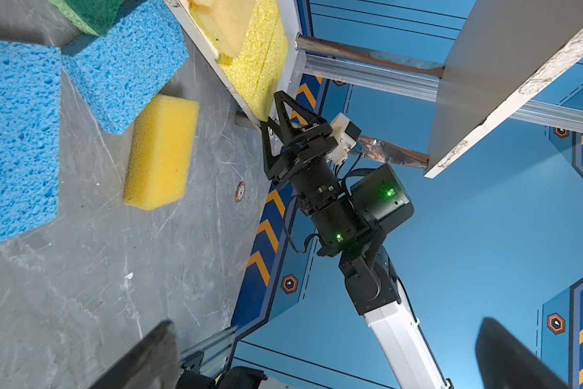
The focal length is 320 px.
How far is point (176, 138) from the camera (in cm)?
35.7
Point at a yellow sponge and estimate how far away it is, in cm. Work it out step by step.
Position in the image: (165, 125)
Edges: (150, 209), (170, 97)
Size in the image = √((170 - 150)² + (209 - 97)²) = 114 px
Actual size ≈ 11.2 cm
Depth = focal length · actual size / size in the image = 320 · 11.2 / 114 = 31.4 cm
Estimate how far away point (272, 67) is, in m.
0.448
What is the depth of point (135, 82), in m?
0.295
